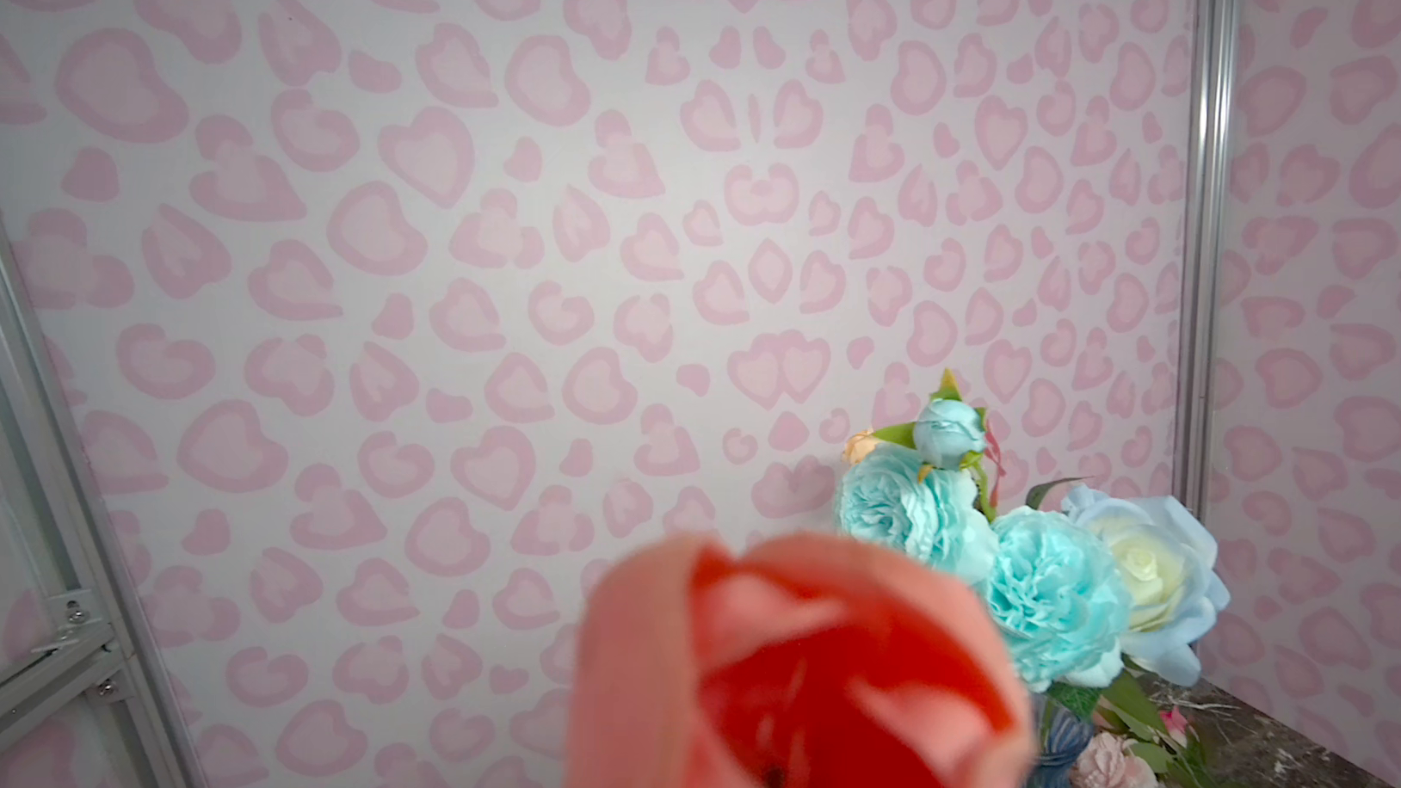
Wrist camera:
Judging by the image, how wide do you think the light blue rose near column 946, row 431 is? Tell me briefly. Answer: 2.6 cm, roughly.
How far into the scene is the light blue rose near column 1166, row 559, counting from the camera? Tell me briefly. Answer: 27.3 cm from the camera.
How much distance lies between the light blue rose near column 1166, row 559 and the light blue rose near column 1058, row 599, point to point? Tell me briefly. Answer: 7.9 cm or so.
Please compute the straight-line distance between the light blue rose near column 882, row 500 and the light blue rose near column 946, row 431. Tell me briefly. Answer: Approximately 4.9 cm.
